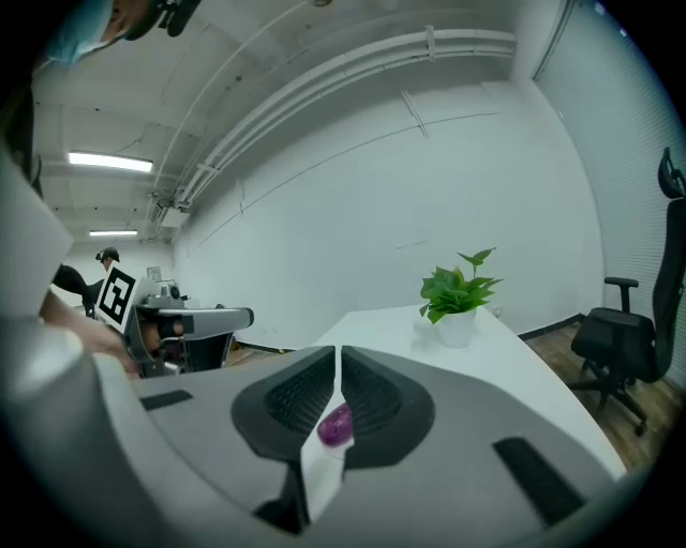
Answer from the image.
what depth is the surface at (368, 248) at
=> It's roughly 56.9 inches from the lens.
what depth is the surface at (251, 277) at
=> It's roughly 85.8 inches from the lens.
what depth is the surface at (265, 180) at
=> It's roughly 76.2 inches from the lens.
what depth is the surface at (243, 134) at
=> It's roughly 56.3 inches from the lens.
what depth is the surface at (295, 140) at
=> It's roughly 66.6 inches from the lens.
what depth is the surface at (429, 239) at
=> It's roughly 48.0 inches from the lens.
